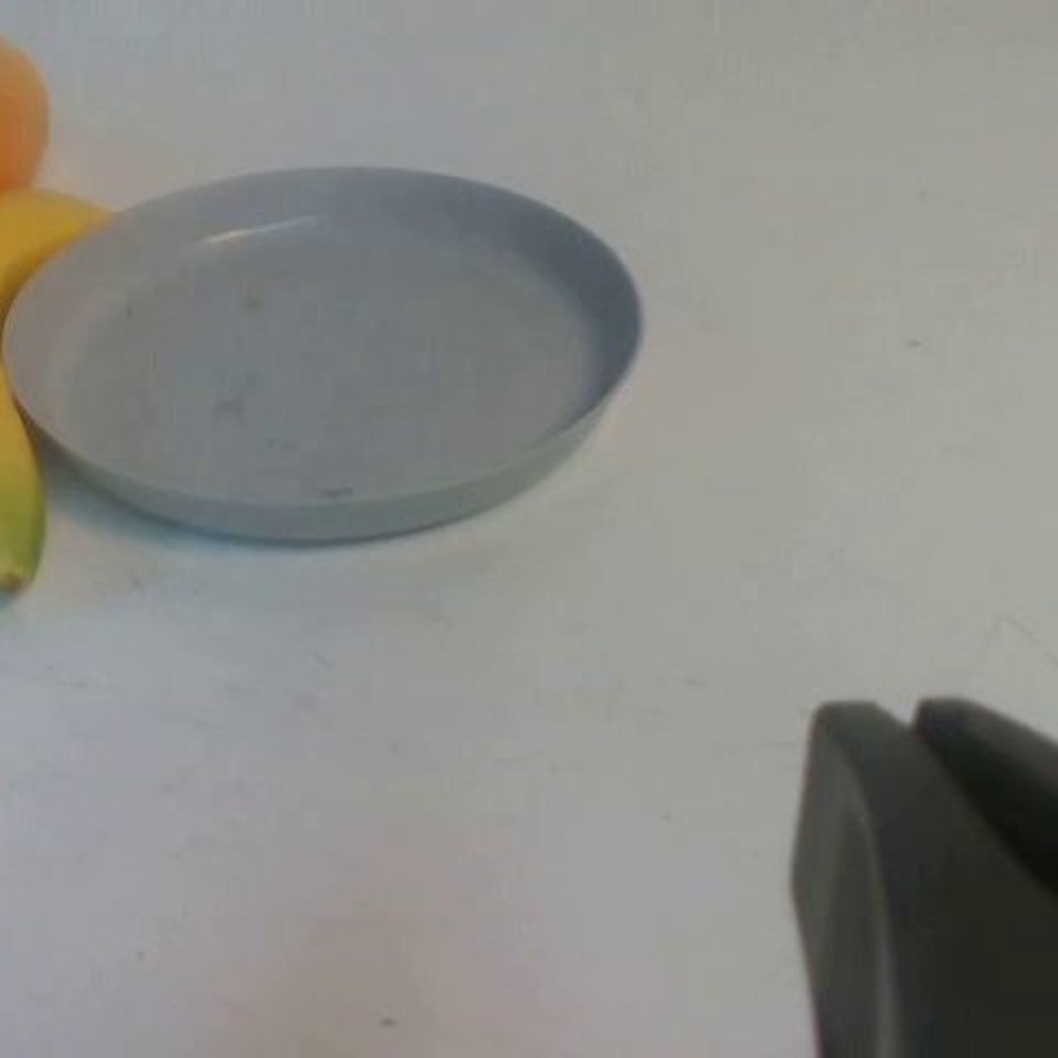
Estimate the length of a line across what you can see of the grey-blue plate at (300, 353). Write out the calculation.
Actual size ≈ 16.5 cm
Edges: (3, 354), (635, 354)
Size in pixels = 635 - 3 = 632 px
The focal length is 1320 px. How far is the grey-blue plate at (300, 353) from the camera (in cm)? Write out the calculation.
Distance from the camera = focal length * actual size / size in pixels = 1320 * 16.5 / 632 = 34.5 cm
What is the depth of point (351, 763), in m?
0.269
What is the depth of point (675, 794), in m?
0.263
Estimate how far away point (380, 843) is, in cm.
25.4
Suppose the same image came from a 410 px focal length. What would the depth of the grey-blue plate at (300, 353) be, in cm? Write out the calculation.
Distance from the camera = focal length * actual size / size in pixels = 410 * 16.5 / 632 = 10.7 cm
